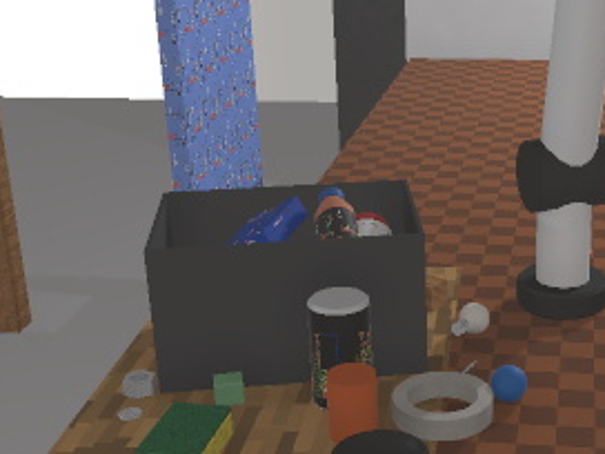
depth of the can at (336, 334)
Measure in feet. Tell me briefly.
3.8 ft, roughly.
depth of the sponge at (183, 443)
Measure in feet. Tell me briefly.
3.6 ft, roughly.
depth of the spot at (574, 223)
Measure in feet. Tell me briefly.
4.4 ft, roughly.
